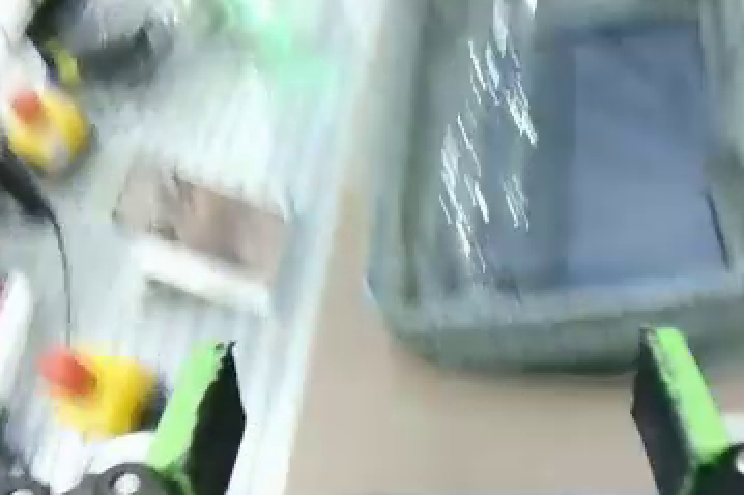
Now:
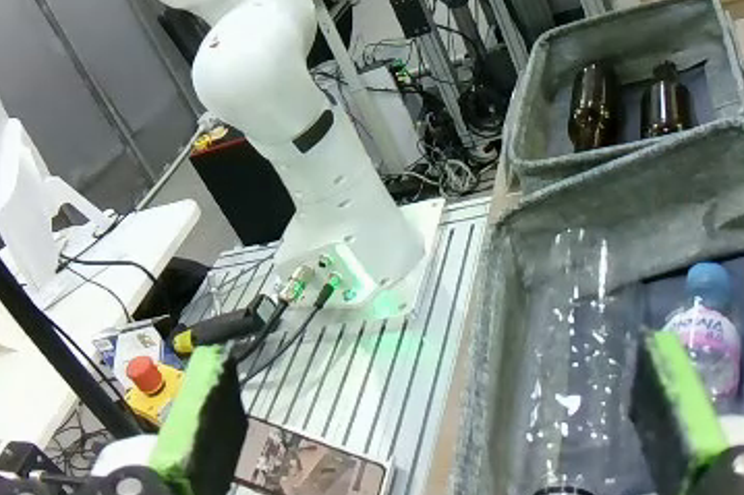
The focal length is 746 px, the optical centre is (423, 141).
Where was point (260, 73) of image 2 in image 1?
out of view
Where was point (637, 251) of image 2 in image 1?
[565, 3]
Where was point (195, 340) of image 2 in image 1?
[81, 69]
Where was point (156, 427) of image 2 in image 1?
[43, 170]
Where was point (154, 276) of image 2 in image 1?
out of view
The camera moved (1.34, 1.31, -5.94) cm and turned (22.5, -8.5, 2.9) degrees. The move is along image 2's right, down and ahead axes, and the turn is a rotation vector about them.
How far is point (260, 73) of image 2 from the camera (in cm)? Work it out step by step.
In image 1: out of view, so can't triangulate
Depth by eye ≈ 77.3 cm
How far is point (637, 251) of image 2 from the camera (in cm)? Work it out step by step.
In image 1: (565, 3)
Lens distortion: too large to triangulate
Depth by eye ≈ 57.7 cm
